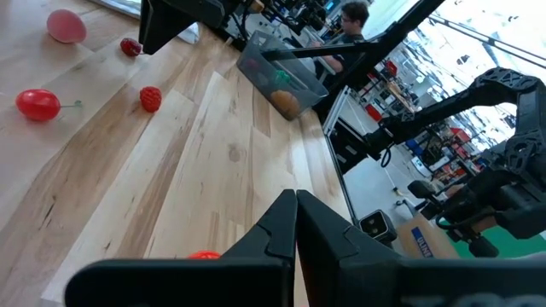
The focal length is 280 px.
Is the red berry at pixel (150, 93) within a radius of 50 cm around the gripper fingertips? Answer: Yes.
